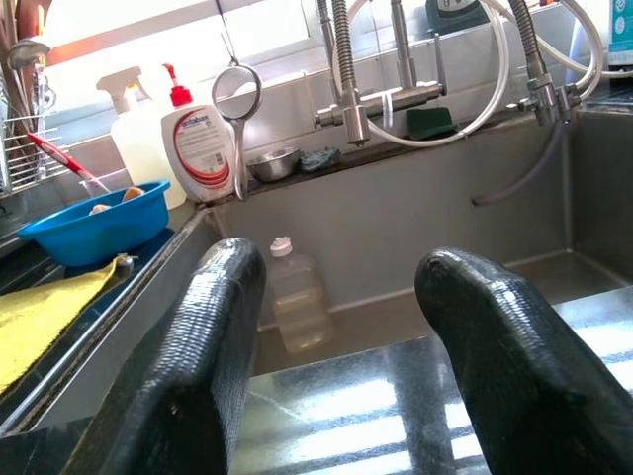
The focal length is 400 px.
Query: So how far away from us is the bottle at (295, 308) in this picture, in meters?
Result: 0.56 meters
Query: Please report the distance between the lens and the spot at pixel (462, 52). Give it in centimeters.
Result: 57 centimeters
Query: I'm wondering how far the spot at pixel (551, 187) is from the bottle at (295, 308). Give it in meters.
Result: 0.41 meters
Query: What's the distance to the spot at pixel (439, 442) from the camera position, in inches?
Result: 5 inches
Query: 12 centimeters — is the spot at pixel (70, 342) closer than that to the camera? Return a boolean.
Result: false
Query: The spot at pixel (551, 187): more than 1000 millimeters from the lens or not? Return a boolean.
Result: false
